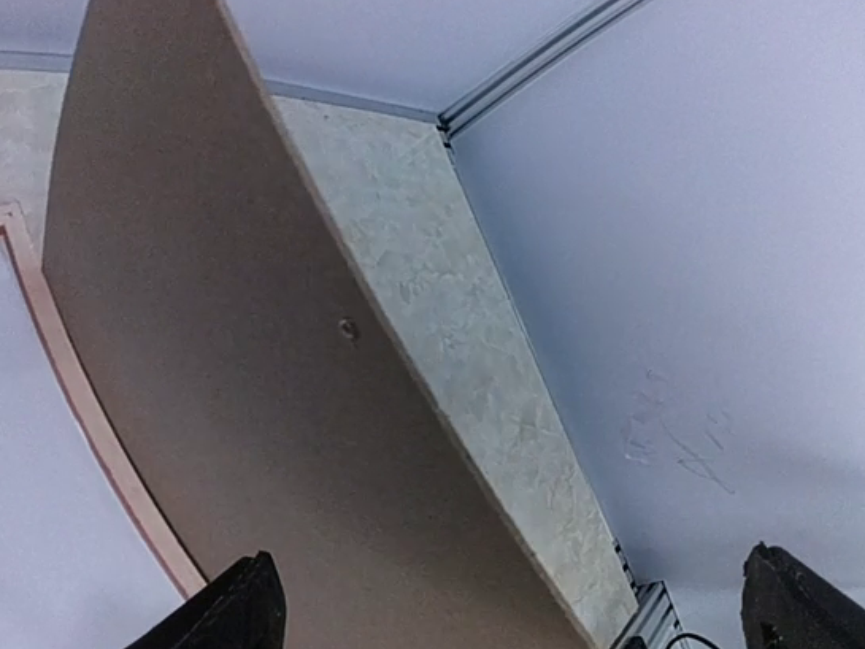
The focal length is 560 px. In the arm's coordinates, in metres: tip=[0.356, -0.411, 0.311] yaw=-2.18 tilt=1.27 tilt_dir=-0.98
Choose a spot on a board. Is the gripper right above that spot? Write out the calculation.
Board: pixel (232, 376)
Spot straight below the gripper: (131, 603)
Gap right in the image ≈ -0.034 m, after correcting for the viewing angle (in raw pixels, the point is right of the landing spot)
Gap up in the image ≈ 0.061 m
Image right, in the arm's axes = (cos(yaw), sin(yaw)) = (cos(-2.18), sin(-2.18)) = (-0.572, -0.820)
Image up, in the arm's axes = (-sin(yaw), cos(yaw)) = (0.820, -0.572)
Move = gap right × image right + gap up × image up = -0.034 × (-0.572, -0.820) + 0.061 × (0.820, -0.572) = (0.069, -0.007) m
New position = tip + move = (0.356, -0.411) + (0.069, -0.007) = (0.425, -0.418) m
Length of the move = √(0.069² + (-0.007)²) = 0.069 m
Lined up (within 0.02 m)? 0.069 ≥ 0.02, so no
